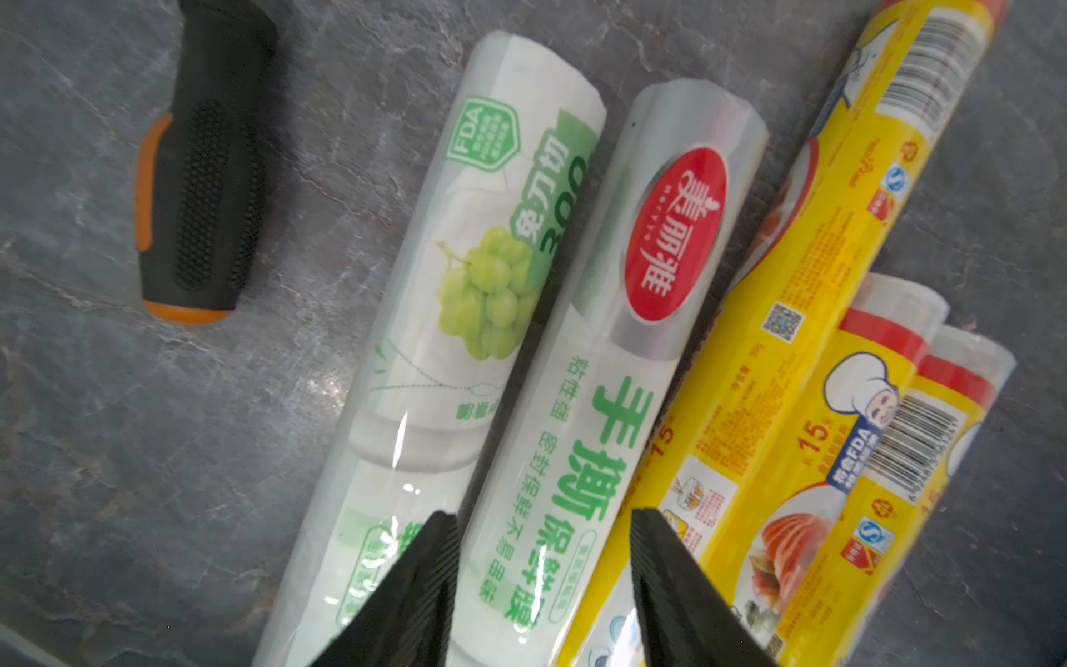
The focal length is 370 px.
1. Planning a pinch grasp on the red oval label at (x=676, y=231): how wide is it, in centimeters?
2.6
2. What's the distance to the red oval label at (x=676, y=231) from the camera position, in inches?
4.7
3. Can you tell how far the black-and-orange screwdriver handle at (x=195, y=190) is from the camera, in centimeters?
11.2
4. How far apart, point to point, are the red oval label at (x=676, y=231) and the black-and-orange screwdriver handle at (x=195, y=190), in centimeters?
14.7
